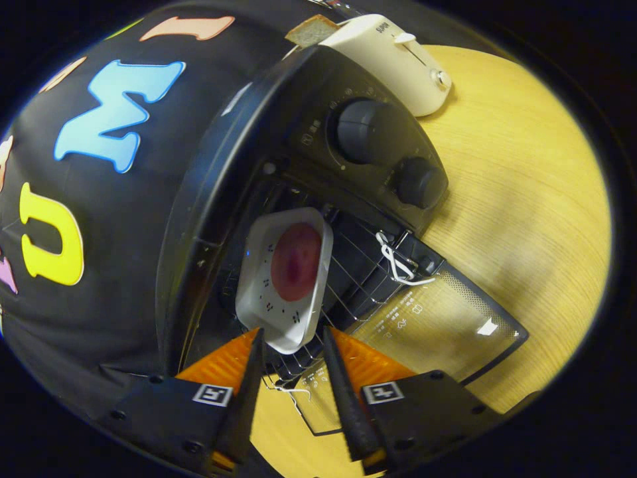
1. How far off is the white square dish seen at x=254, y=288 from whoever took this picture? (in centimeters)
24.4
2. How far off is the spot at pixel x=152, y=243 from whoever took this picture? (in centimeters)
41.6
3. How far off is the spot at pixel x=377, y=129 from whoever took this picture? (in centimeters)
8.2
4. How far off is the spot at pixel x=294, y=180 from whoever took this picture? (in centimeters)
8.8
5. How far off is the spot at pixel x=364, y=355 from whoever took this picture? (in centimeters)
10.2
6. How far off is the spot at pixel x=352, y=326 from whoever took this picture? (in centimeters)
18.3
